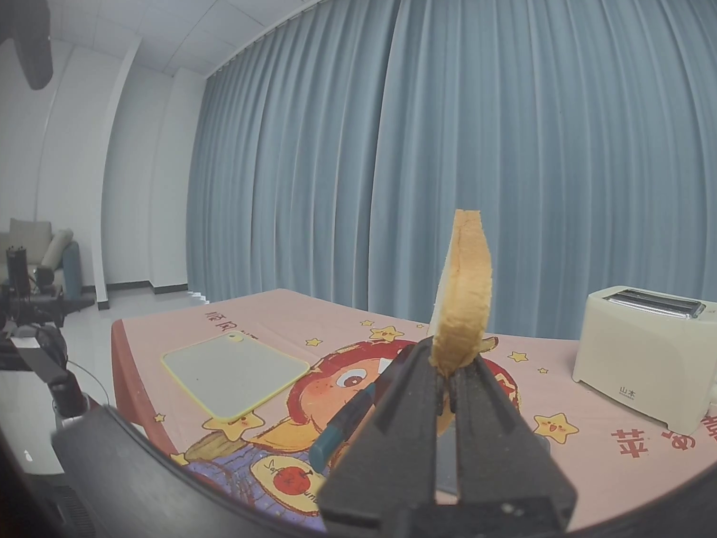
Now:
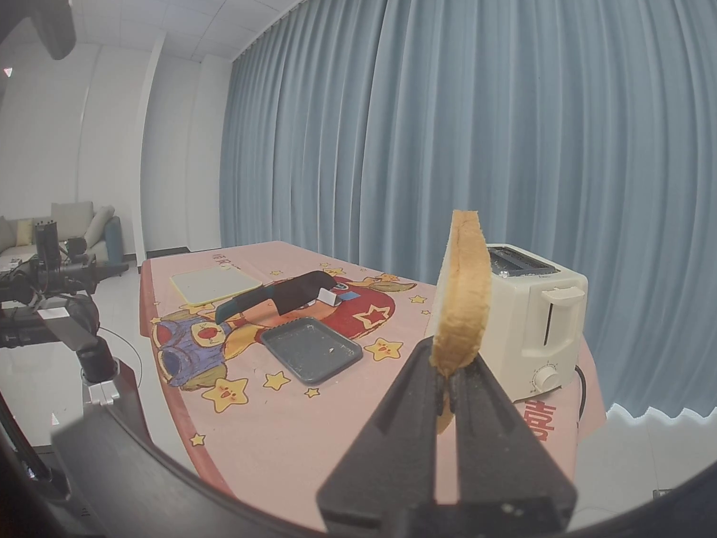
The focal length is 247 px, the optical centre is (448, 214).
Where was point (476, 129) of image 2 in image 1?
[504, 161]
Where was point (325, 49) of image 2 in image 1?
[319, 69]
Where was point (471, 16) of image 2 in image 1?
[490, 46]
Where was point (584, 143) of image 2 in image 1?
[609, 175]
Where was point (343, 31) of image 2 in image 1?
[341, 51]
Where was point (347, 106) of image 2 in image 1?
[348, 131]
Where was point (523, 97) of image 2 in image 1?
[549, 130]
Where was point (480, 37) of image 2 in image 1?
[501, 68]
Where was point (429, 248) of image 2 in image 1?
hidden
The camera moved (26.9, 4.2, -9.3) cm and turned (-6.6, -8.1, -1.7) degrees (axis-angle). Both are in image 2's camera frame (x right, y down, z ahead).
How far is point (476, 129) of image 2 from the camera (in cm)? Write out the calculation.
In image 1: (504, 161)
Lens distortion: small
Without the rotation = (504, 161) rotated by (6.6, 8.1, 1.7) degrees = (547, 130)
Disparity in x = 547 - 476 = 71 px
Pixels from centre = 547 - 448 = 99 px
Depth = (focal length * move right - pixels from centre * move ahead) / disparity = (247 * 26.9 - 99 * (-9.3)) / 71 = (6644.3 - (-920.7)) / 71 = 7565 / 71 = 106.5 cm
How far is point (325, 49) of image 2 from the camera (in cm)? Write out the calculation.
In image 1: (319, 69)
Lens distortion: too large to triangulate
Estimated depth ≈ 153.1 cm
